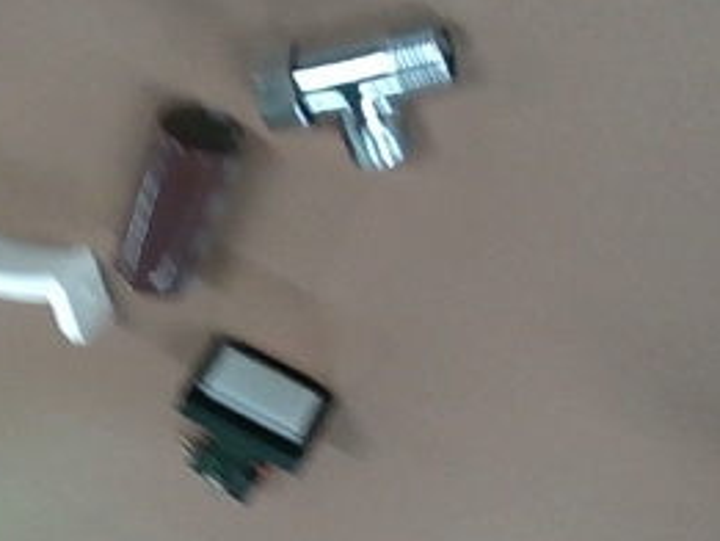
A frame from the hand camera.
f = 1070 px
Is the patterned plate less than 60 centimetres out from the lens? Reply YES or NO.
Not visible.
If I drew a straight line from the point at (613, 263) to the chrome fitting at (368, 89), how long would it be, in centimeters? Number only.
9.5
